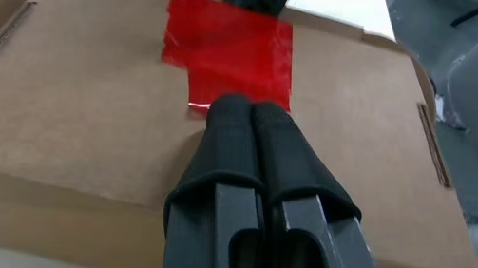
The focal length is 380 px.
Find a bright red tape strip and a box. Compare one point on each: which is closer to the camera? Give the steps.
Bright red tape strip: pixel (233, 49), depth ≈ 13.2 cm
Box: pixel (55, 150), depth ≈ 9.3 cm
Depths: 9.3 < 13.2
Closer to the camera: box
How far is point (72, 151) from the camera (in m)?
0.094
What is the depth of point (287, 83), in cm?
12.8
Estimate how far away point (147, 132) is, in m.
0.102
